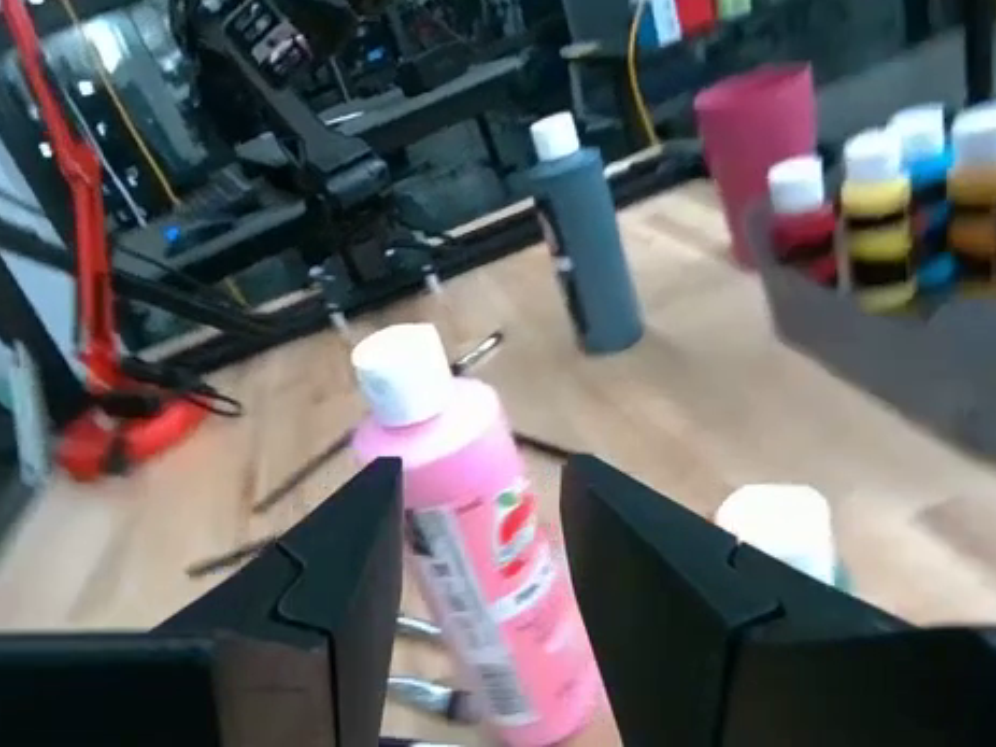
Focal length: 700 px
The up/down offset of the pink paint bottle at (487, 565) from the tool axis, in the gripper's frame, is 8 cm down.
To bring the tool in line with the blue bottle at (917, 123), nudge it right.
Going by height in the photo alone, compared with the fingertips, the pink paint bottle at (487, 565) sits lower.
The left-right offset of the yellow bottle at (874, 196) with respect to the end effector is 25 cm right.
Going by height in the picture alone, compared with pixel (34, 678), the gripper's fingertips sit higher.
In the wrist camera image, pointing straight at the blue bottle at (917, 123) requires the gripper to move up.
